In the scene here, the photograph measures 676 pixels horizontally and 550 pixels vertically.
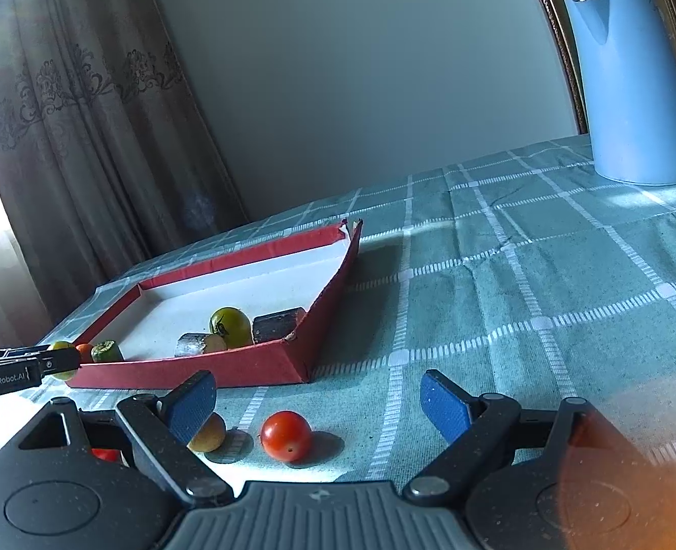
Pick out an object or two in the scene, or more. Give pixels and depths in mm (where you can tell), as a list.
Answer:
- red cherry tomato (285,435): 170 mm
- small tan fruit (208,433)
- checked tablecloth (526,277): 242 mm

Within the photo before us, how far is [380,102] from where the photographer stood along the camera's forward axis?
1064 mm

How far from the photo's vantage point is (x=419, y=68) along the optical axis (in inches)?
37.86

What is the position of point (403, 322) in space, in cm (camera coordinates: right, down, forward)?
(4.5, 3.2, 25.4)

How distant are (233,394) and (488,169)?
1.538 ft

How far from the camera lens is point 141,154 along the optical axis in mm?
1045

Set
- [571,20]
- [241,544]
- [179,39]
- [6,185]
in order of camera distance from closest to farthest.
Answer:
[241,544], [571,20], [6,185], [179,39]

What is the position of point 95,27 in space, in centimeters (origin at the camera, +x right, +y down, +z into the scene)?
(-79.3, -84.3, 87.6)

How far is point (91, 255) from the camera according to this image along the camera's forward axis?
930mm

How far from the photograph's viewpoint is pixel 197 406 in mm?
109

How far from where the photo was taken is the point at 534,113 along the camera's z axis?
0.883 metres

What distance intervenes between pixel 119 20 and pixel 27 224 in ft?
2.688

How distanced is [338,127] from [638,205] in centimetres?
101.3

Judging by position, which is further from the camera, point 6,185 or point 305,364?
point 6,185

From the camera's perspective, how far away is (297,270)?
39.3 centimetres

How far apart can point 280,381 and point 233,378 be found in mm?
35

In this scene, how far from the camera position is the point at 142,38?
1.073 meters

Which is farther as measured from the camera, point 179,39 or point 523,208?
point 179,39
